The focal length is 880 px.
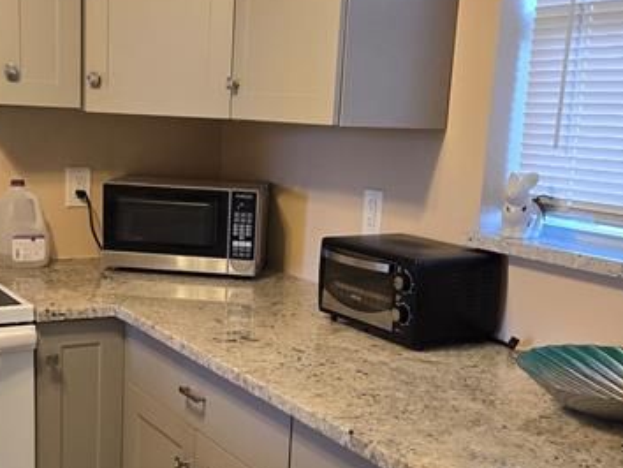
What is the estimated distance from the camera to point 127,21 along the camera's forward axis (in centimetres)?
251

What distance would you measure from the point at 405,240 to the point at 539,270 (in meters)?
0.37

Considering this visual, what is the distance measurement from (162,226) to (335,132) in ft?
1.88

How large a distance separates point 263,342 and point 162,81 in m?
0.93

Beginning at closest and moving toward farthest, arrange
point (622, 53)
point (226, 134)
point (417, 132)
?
point (622, 53), point (417, 132), point (226, 134)

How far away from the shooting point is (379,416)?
1.49m

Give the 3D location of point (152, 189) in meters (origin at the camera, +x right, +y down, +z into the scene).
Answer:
(-0.47, -0.13, 2.59)

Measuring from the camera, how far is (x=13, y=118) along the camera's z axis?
2679 mm

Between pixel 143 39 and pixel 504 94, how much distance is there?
40.2 inches

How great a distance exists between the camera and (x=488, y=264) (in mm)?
2054

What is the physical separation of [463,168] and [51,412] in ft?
3.89

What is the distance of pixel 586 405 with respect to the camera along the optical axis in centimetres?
154

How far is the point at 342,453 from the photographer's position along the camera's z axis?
1.50 m

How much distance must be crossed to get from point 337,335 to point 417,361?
247mm

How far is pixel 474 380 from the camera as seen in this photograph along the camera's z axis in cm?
176

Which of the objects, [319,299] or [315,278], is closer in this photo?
[319,299]

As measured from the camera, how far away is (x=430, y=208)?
89.5 inches

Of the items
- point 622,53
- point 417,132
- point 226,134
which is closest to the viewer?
point 622,53

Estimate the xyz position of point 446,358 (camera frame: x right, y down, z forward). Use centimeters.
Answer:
(29, 27, 192)

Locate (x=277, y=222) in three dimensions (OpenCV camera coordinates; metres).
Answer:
(-0.11, -0.03, 2.82)

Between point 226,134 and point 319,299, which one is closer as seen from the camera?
point 319,299

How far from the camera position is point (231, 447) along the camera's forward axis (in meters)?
1.82

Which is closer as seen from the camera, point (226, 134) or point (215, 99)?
point (215, 99)
